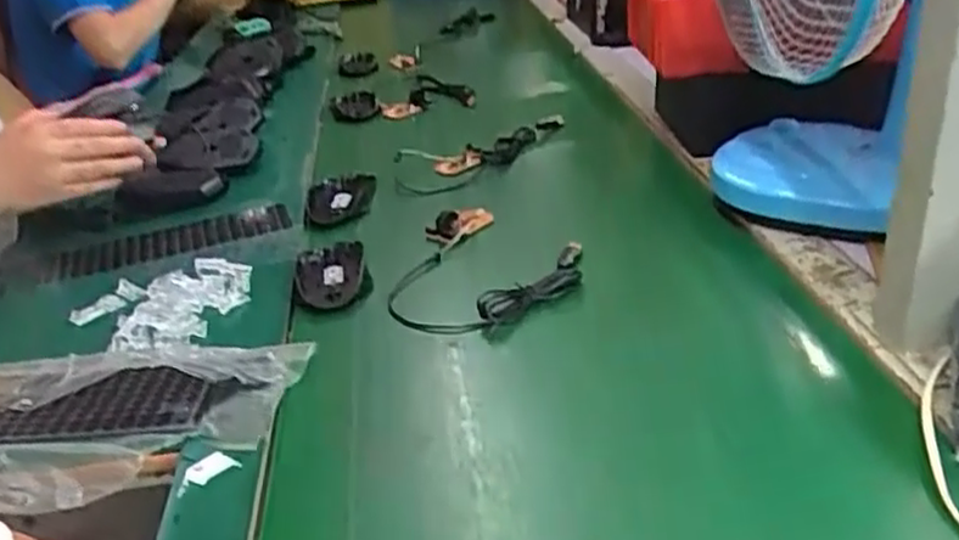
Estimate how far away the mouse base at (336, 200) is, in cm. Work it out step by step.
Edges: (305, 204), (375, 193)
Physical span ≈ 7.3 cm
Span in the image = sqrt((375 - 305)^2 + (204 - 193)^2) = 71 px
Focal length ≈ 850 px
Depth = focal length * physical span / span in the image = 850 * 7.3 / 71 = 87.4 cm
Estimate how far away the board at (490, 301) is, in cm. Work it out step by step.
Edges: (396, 283), (581, 282)
Physical span ≈ 15.9 cm
Span in the image = sqrt((581 - 396)^2 + (283 - 282)^2) = 185 px
Depth = focal length * physical span / span in the image = 850 * 15.9 / 185 = 73.1 cm
